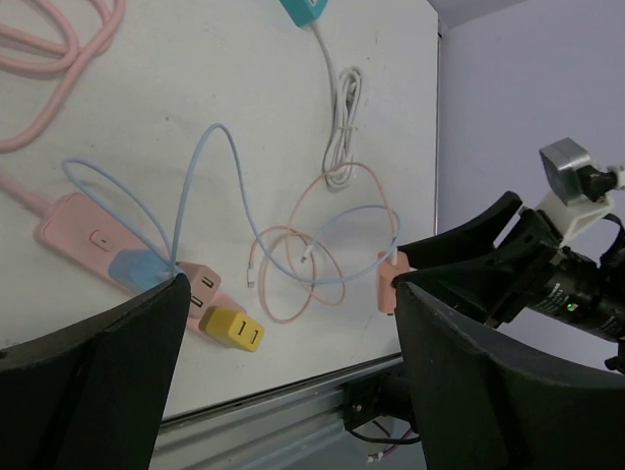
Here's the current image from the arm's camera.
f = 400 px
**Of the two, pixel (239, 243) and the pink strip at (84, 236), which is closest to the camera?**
The pink strip at (84, 236).

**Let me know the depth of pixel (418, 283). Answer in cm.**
33.9 centimetres.

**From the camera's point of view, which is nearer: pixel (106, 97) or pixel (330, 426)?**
Pixel (106, 97).

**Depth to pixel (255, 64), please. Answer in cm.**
45.9 centimetres.

